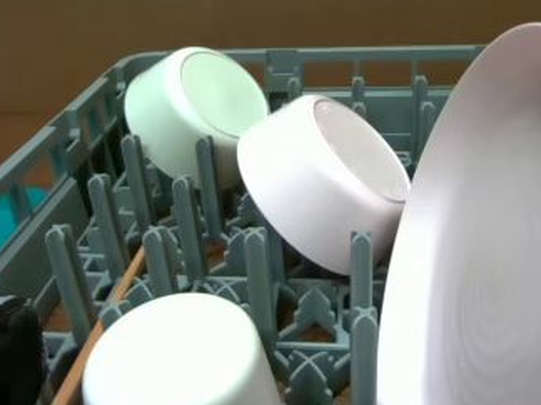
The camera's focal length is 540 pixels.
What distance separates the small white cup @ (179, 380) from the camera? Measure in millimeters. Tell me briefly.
It's 155 millimeters away.
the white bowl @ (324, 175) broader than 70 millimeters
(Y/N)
Y.
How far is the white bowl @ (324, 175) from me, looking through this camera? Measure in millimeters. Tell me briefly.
Roughly 289 millimeters from the viewpoint.
